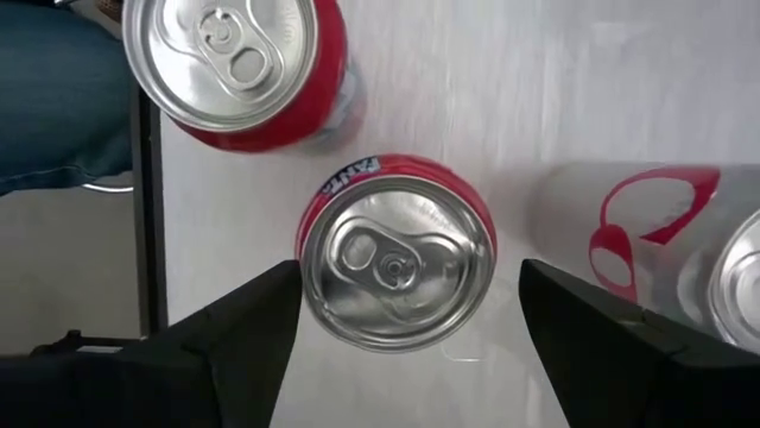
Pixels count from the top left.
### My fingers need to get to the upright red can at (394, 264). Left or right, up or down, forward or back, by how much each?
left by 0.6 cm, up by 0.5 cm and back by 0.0 cm

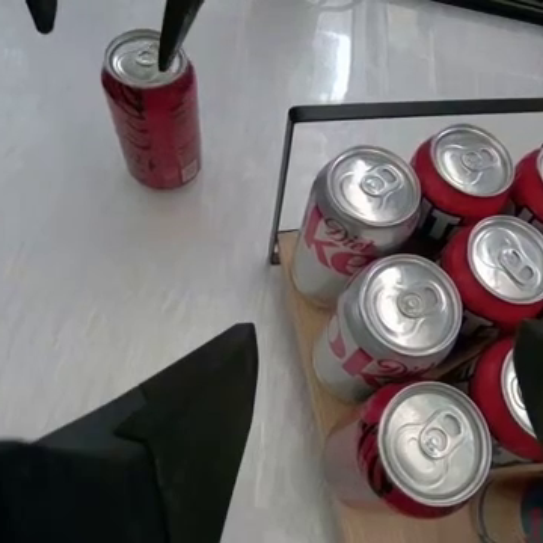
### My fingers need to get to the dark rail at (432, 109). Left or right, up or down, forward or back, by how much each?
right by 4.4 cm, up by 4.4 cm and forward by 21.4 cm

